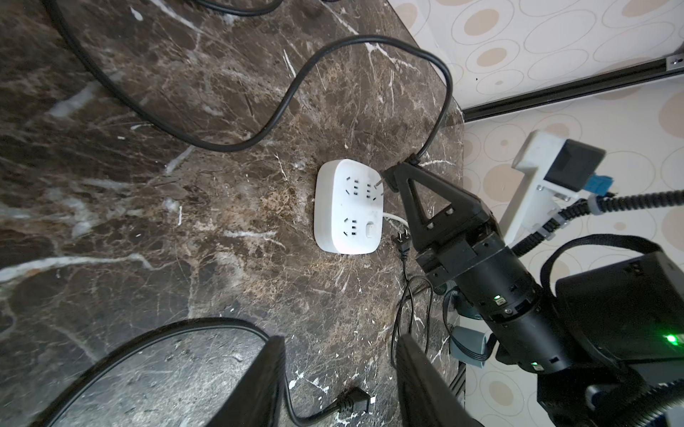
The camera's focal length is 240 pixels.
**Question:** in the photo, does the white socket block at (347, 208) have to go down or up to get to the black plug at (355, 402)? Format: JSON
**Answer:** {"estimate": "down"}

**Question:** Would a leftward move of the gripper carry it away from the black plug? Format: JSON
**Answer:** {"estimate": true}

**Question:** Does a 7.2 inches forward stroke of the gripper leave the fingertips short of the black plug? Format: JSON
**Answer:** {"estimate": false}

